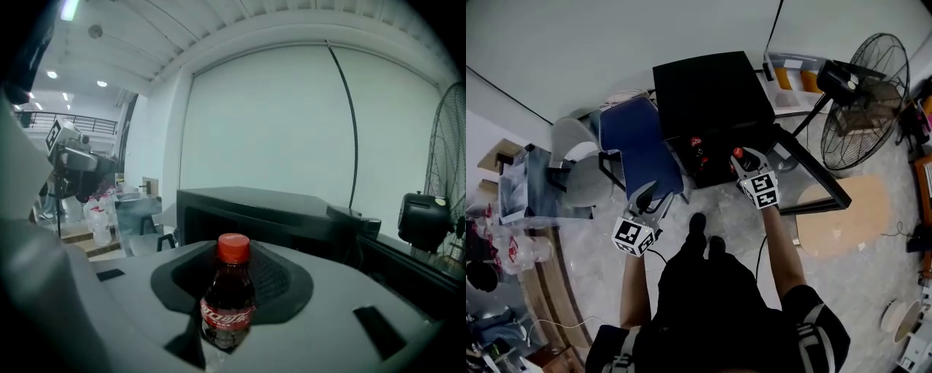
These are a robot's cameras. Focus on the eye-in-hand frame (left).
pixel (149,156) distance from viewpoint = 129.2 cm.
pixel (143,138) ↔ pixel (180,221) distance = 201.4 cm.
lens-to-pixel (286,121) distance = 71.0 cm.
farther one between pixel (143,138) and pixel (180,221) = Pixel (143,138).
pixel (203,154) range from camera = 108.2 cm.
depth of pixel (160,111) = 117.4 cm.
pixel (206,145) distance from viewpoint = 106.0 cm.
